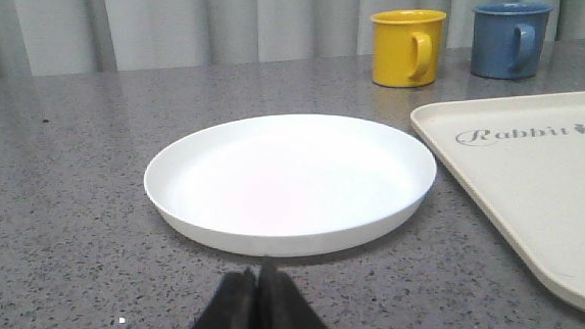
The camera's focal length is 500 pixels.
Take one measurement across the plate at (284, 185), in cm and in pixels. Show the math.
True span ≈ 17.1 cm
Edges: (144, 185), (430, 185)
Apparent span = 430 - 144 = 286 px
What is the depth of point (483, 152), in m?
0.367
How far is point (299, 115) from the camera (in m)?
0.418
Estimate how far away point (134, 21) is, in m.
0.676
